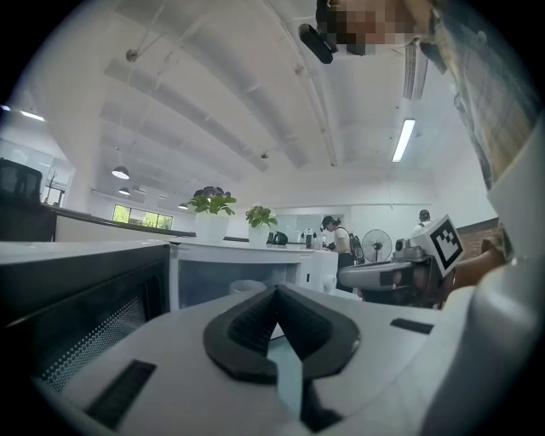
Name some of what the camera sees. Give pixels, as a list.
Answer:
- cup (248,286)

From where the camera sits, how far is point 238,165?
14.178 feet

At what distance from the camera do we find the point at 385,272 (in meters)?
0.123

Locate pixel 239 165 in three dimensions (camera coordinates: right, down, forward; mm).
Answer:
(-1214, -1888, 4320)

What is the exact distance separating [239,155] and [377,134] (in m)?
3.778

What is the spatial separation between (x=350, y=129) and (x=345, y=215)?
7.598 ft

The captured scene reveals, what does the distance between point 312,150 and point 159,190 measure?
594.7cm

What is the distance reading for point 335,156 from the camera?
3117 mm

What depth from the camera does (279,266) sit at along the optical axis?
1.311 ft

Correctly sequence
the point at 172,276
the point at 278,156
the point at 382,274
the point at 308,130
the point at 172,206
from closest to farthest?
the point at 382,274 < the point at 172,276 < the point at 308,130 < the point at 278,156 < the point at 172,206

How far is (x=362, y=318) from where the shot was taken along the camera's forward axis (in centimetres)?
4.5

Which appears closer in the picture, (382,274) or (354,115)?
(382,274)

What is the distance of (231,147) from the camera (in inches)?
133.85

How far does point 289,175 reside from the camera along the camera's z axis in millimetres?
4246

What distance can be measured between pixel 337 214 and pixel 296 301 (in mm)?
4114

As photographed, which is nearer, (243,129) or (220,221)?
(220,221)

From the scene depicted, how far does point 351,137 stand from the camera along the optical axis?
243.2 centimetres

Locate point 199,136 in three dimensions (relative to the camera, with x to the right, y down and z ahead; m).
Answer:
(-2.077, -2.299, 2.960)
